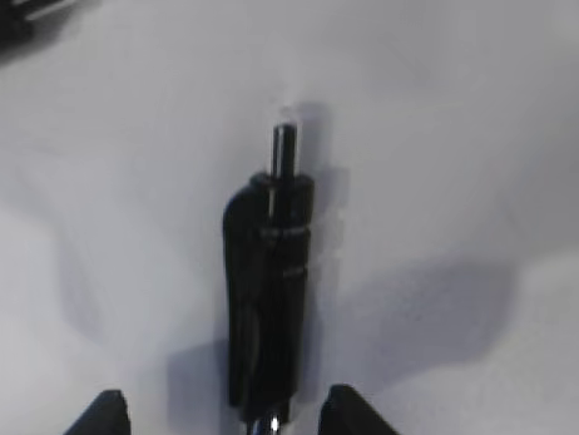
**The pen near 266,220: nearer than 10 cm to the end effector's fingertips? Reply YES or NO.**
YES

